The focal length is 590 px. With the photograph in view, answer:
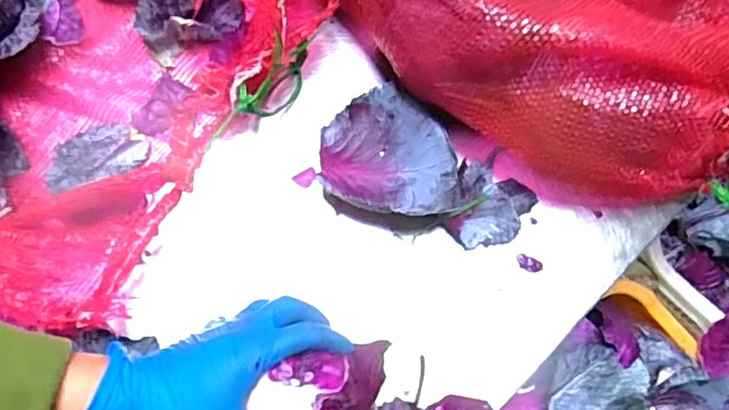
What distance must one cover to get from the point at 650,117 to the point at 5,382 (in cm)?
47.1

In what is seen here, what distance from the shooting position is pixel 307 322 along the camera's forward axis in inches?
16.67

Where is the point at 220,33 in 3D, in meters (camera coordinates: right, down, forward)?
(-0.144, -0.172, 0.588)

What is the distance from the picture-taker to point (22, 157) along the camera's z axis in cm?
54.8

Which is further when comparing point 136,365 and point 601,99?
point 601,99

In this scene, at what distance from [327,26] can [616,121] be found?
299 mm

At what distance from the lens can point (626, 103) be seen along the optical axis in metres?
0.459

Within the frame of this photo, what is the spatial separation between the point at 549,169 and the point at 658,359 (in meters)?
0.361

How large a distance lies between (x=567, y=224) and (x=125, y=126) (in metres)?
0.437

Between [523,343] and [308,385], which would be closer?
[308,385]

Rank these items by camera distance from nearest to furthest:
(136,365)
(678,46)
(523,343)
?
1. (136,365)
2. (678,46)
3. (523,343)

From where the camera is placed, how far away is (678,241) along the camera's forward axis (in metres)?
1.024

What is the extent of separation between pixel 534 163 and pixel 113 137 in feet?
1.282

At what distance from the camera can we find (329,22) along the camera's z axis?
603 mm

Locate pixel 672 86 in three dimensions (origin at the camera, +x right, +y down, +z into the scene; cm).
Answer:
(23.7, -9.2, 45.3)

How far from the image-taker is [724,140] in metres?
0.456

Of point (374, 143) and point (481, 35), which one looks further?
point (374, 143)

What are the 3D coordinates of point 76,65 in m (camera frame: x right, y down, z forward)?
(-0.279, -0.135, 0.571)

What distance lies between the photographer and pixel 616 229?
0.575 m

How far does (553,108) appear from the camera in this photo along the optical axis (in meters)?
0.479

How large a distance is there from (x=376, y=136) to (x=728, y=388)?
0.543 metres

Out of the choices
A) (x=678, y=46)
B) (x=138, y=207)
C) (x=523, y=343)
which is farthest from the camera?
(x=523, y=343)

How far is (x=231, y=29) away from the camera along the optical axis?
1.960 ft
